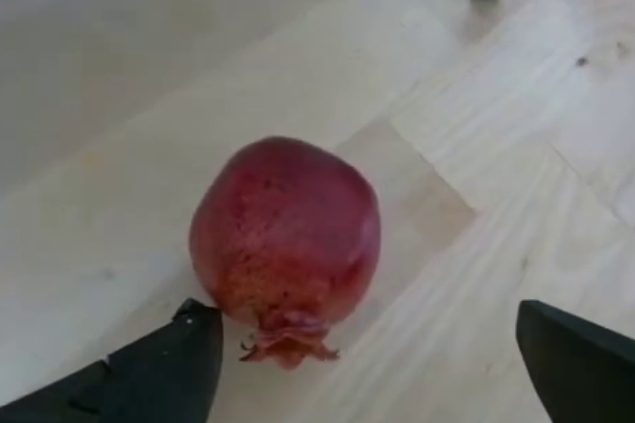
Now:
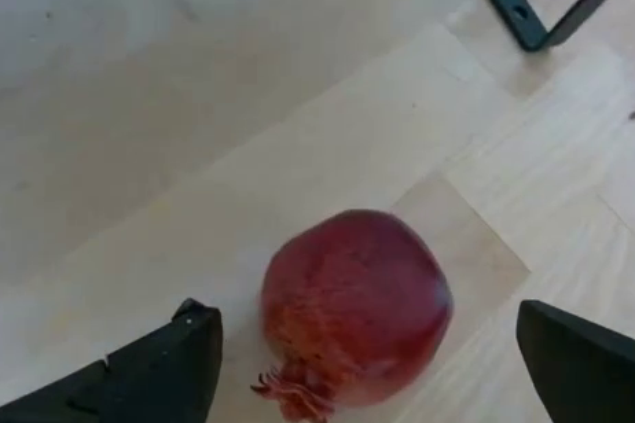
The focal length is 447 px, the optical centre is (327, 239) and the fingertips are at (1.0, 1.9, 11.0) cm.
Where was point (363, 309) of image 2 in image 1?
[298, 239]
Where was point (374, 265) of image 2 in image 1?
[303, 195]
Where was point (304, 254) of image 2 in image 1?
[229, 193]
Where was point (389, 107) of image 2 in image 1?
[333, 53]
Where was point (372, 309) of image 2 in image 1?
[300, 238]
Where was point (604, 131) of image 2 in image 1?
[552, 76]
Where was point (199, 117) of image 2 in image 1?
[128, 65]
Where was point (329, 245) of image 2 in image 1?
[253, 179]
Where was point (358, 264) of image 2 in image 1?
[285, 194]
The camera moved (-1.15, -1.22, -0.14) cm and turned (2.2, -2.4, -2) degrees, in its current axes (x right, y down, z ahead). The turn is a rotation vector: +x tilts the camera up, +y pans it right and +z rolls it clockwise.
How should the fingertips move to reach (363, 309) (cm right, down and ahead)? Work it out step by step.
Match in image 1: (298, 239)
Lens distortion: small
Without the rotation = (298, 239) rotated by (-2.2, 2.4, 2) degrees = (316, 255)
Disparity in y = 255 − 309 = -54 px
Pixels from centre = 255 − 239 = 16 px
Depth = (focal length × move down − pixels from centre × move ahead) ÷ disparity = (447 × (-1.22) − 16 × (-0.14)) ÷ (-54) = (-545.34 − (-2.24)) ÷ (-54) = -543.1 ÷ (-54) = 10.1 cm
Right of the camera = (x − centre x) × depth ÷ focal length = (363 − 327) × 10.1 ÷ 447 = 0.8 cm
Down from the camera = (y − centre y) × depth ÷ focal length = (309 − 239) × 10.1 ÷ 447 = 1.6 cm
From the fingertips = (right, down, depth) − fingertips = (0.8, 1.6, 10.1) − (1.0, 1.9, 11.0) = (-0.2, -0.3, -0.9) cm
Between the fingers? yes
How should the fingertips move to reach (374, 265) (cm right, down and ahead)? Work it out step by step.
Match in image 1: (303, 195)
Lens distortion: small
Without the rotation = (303, 195) rotated by (-2.2, 2.4, 2) degrees = (323, 212)
Disparity in y = 212 − 265 = -53 px
Pixels from centre = 212 − 239 = -27 px
Depth = (focal length × move down − pixels from centre × move ahead) ÷ disparity = (447 × (-1.22) − (-27) × (-0.14)) ÷ (-53) = (-545.34 − 3.78) ÷ (-53) = -549.12 ÷ (-53) = 10.4 cm
Right of the camera = (x − centre x) × depth ÷ focal length = (374 − 327) × 10.4 ÷ 447 = 1.1 cm
Down from the camera = (y − centre y) × depth ÷ focal length = (265 − 239) × 10.4 ÷ 447 = 0.6 cm
From the fingertips = (right, down, depth) − fingertips = (1.1, 0.6, 10.4) − (1.0, 1.9, 11.0) = (0.1, -1.3, -0.6) cm
Between the fingers? maybe
